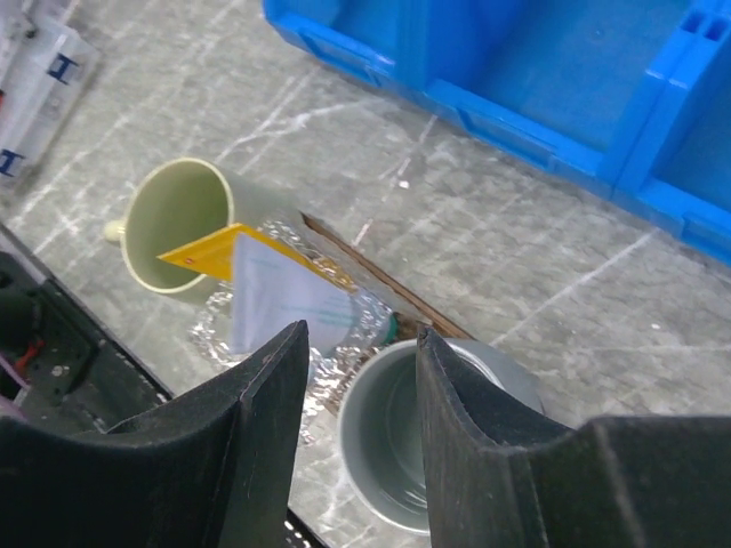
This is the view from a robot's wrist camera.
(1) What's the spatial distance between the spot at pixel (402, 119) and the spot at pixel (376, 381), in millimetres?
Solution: 230 millimetres
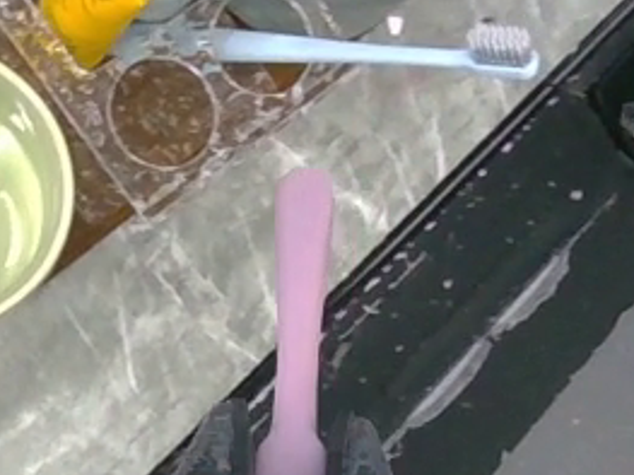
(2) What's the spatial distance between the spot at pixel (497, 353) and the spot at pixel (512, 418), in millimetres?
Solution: 34 millimetres
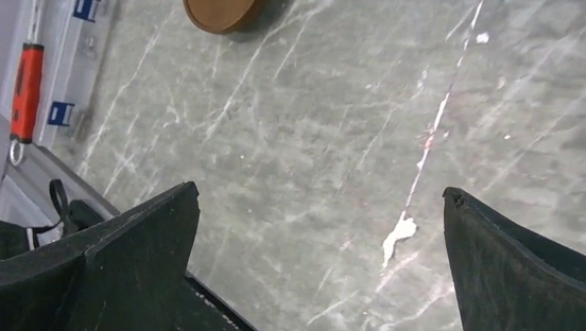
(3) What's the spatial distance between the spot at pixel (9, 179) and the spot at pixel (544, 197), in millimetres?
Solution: 677 millimetres
